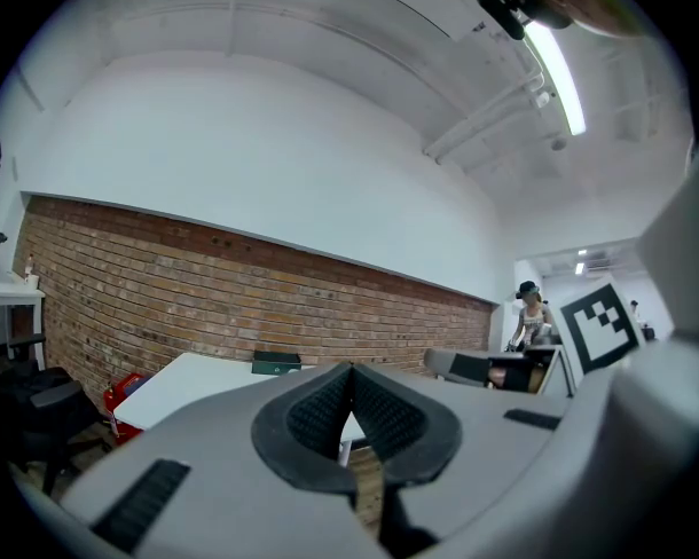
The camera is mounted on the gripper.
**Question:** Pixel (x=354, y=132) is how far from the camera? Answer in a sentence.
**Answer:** Its depth is about 3.7 feet.

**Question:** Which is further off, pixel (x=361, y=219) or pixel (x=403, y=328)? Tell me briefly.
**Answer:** Farther: pixel (x=403, y=328)

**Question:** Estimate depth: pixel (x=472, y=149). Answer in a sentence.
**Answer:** I'd say 5.4 feet.

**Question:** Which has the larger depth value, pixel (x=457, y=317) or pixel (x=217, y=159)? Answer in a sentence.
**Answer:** Pixel (x=457, y=317) sits farther back.

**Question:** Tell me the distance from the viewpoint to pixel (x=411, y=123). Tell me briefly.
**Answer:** Somewhere near 5.0 feet.

